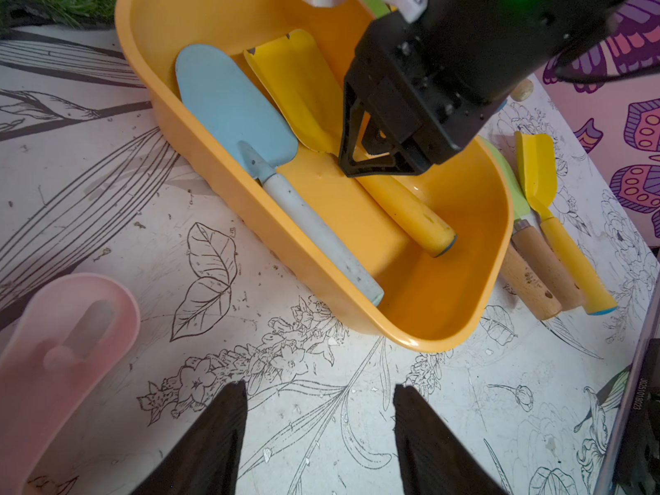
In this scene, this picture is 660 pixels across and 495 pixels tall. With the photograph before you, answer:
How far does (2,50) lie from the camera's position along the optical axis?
153 mm

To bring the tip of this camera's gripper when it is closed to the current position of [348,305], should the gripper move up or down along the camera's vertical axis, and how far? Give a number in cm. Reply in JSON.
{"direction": "up", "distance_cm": 2.0}

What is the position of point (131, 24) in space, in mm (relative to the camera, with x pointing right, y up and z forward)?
(-93, 98, 125)

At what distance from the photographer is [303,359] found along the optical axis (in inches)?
7.01

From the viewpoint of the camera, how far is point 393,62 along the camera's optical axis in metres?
0.117

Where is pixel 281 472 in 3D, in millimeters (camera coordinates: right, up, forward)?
(-27, -118, 156)

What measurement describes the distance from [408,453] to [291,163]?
7.00 inches

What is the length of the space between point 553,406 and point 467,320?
7.66 inches

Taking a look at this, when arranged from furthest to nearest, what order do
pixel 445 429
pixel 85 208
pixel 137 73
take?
pixel 85 208 → pixel 137 73 → pixel 445 429

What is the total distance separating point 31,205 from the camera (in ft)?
0.460

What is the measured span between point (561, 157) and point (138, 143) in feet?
1.690

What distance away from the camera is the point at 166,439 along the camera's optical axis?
0.455 ft

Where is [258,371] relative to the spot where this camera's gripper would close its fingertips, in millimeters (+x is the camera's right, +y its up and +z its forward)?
(-40, -20, 69)

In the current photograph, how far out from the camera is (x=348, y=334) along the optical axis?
195mm

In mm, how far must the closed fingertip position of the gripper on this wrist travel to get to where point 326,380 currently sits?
90

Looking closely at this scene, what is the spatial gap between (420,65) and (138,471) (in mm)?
219

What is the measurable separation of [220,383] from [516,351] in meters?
0.256

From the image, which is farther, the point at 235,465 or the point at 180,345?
the point at 180,345

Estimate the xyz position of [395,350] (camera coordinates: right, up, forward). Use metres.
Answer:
(0.048, -0.071, 0.208)

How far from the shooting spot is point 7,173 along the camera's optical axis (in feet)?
0.457

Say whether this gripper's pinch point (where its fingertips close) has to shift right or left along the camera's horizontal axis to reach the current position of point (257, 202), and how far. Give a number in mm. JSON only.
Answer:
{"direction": "left", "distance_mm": 30}

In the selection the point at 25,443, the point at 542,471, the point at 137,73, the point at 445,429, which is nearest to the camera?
the point at 445,429

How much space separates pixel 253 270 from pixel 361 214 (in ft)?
0.315

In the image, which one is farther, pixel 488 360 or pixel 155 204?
pixel 488 360

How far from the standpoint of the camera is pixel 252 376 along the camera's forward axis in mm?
163

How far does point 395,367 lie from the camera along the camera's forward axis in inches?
8.03

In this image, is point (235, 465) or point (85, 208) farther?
point (85, 208)
